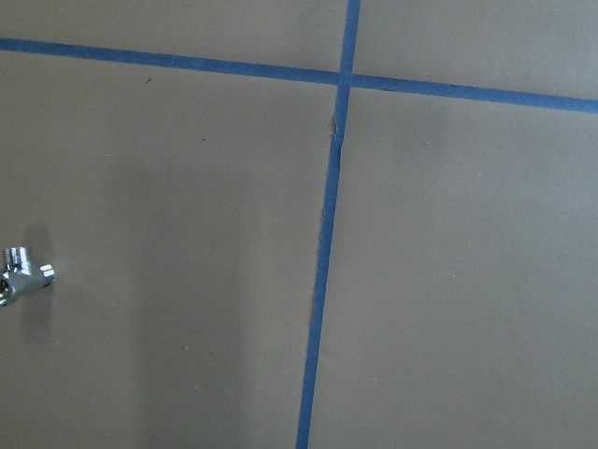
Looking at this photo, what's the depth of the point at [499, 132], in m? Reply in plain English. Along the camera's viewing axis, the point at [499, 132] is 0.353m out.
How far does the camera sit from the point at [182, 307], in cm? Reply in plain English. From the viewpoint of this photo, the point at [182, 307] is 36.5cm away.
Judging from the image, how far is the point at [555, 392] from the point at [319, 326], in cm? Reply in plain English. In the real scene, the point at [555, 392] and the point at [319, 326] are separated by 20.9cm, point to point.
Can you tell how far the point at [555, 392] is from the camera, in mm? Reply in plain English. The camera is separated from the point at [555, 392] by 367mm.
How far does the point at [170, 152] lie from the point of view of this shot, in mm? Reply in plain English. Along the camera's viewing axis, the point at [170, 152] is 357mm out.
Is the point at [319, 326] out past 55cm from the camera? No.
